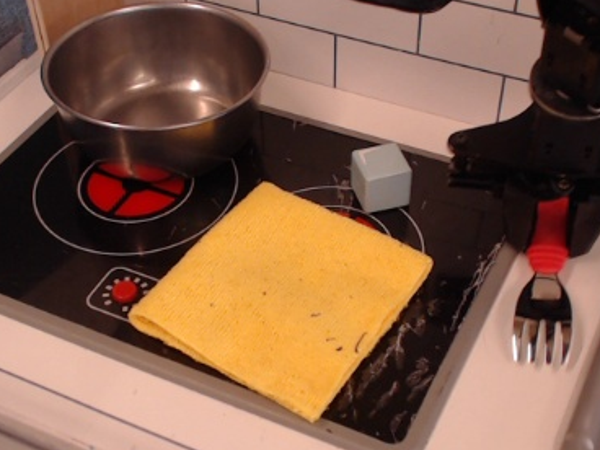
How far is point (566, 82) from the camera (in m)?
0.39
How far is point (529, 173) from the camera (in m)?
0.46
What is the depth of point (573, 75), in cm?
38.6
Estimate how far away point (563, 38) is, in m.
0.38
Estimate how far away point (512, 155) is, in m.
0.44
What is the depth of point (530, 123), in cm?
45.0
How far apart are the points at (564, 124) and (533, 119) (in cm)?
4.2
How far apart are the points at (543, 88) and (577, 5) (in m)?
0.04
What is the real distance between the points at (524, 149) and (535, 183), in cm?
2.2
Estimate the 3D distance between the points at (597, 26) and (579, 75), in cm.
2.0
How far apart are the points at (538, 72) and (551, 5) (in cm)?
3.0
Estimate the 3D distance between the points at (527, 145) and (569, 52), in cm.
7.0
